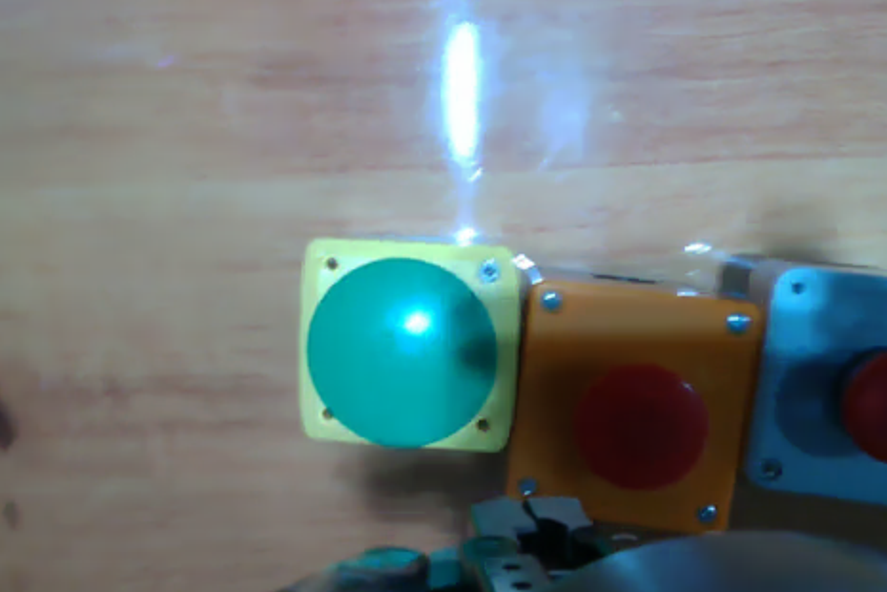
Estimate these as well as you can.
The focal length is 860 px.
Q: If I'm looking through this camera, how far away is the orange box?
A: About 25.1 cm.
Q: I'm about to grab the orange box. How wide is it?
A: About 6.6 cm.
